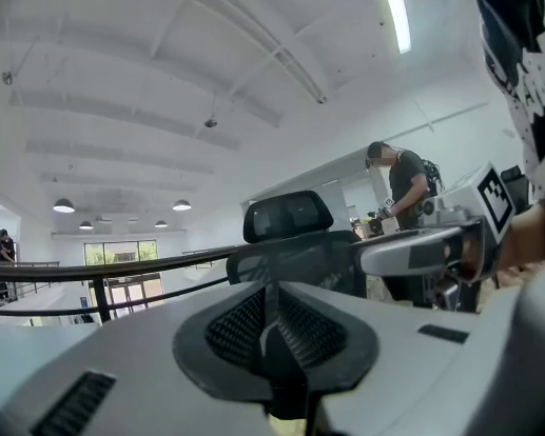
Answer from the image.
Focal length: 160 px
the spot at column 189, row 77 to the spot at column 200, row 271 dist (feet): 21.1
camera distance difference the spot at column 219, row 187 vs the spot at column 343, row 94 (feet): 8.6
the spot at column 149, row 121 or the spot at column 189, row 77 nearer camera: spot at column 189, row 77
the spot at column 299, row 96 distance from viewpoint (feet): 8.7
depth at the spot at column 291, row 153 (feet): 10.7
